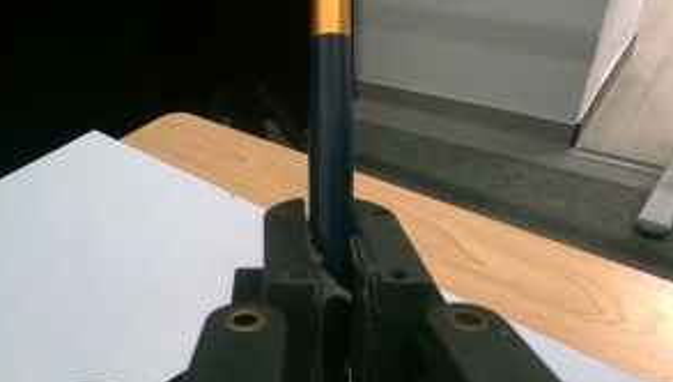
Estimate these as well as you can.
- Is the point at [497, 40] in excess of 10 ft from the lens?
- No.
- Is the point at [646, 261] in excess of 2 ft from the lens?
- Yes.
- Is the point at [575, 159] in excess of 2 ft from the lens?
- Yes.
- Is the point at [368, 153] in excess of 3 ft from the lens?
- Yes.
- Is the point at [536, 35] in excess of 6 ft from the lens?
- No.
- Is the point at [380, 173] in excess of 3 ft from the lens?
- Yes.
